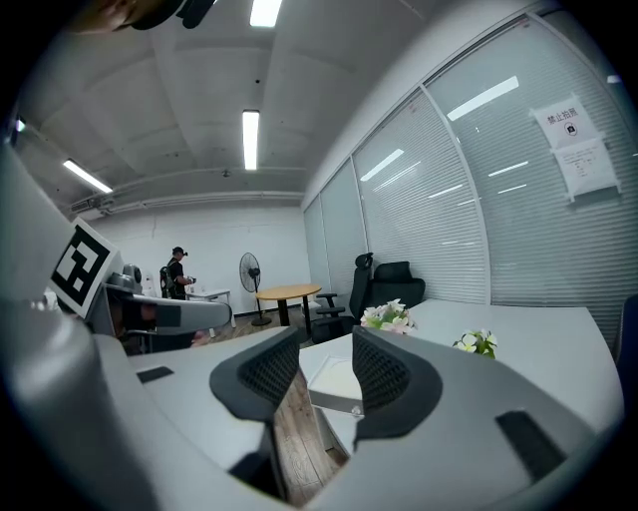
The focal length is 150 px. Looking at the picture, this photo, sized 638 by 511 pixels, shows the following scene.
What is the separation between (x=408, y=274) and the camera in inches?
41.10

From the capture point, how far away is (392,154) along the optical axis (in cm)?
114.5

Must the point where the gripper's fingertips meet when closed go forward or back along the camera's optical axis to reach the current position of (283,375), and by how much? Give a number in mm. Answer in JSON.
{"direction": "back", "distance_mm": 31}

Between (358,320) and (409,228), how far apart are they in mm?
919

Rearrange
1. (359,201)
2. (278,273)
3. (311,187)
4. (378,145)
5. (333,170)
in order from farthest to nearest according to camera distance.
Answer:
(278,273) → (311,187) → (333,170) → (359,201) → (378,145)

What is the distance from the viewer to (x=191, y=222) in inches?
116.69

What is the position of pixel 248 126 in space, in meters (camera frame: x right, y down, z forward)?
(-0.945, -1.670, 1.497)

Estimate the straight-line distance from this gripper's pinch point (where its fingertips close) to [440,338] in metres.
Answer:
0.672

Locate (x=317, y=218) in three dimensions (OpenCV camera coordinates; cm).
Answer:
(-7.9, -72.1, 291.2)

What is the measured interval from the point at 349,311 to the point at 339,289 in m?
0.397

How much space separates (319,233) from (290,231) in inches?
42.39

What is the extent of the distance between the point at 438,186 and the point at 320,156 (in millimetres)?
2301

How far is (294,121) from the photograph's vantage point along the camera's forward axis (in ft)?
6.919

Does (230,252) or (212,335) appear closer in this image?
(212,335)

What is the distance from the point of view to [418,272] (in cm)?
104.7

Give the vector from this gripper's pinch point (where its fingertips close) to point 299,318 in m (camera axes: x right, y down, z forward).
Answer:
(-0.443, 1.258, 2.832)

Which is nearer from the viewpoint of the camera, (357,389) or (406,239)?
(357,389)

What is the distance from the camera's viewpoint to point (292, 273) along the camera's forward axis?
354.3 cm

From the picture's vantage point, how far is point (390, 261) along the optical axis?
1320 millimetres

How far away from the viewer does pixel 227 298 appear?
2.686 metres

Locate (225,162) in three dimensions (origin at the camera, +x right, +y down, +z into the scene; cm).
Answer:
(-211.8, -205.0, 270.7)

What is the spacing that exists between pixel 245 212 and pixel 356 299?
3.307 metres

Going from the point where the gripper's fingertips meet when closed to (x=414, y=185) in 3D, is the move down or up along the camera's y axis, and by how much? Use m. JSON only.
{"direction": "up", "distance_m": 0.594}

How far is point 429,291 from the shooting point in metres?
0.960

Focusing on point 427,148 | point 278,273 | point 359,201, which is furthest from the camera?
point 278,273

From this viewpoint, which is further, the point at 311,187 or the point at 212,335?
the point at 311,187

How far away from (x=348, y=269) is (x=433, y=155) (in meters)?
1.586
